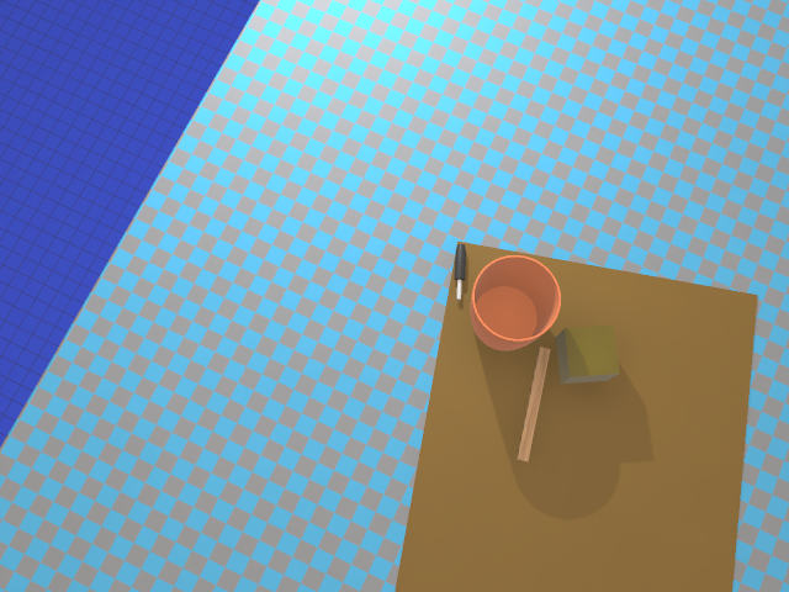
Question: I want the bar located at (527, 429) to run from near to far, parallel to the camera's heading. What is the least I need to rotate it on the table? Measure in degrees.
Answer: Around 14°

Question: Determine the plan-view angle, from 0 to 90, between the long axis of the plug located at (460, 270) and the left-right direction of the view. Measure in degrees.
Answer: Around 87°

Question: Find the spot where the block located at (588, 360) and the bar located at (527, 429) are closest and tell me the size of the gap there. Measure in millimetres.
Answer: Around 6 mm

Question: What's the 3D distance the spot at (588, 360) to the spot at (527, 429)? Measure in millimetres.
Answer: Around 78 mm

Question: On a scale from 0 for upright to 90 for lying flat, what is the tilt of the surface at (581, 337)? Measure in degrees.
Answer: Around 90°

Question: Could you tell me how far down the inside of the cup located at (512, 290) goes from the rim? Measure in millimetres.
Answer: Around 71 mm

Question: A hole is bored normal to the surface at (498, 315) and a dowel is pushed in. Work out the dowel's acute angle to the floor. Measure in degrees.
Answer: Around 90°

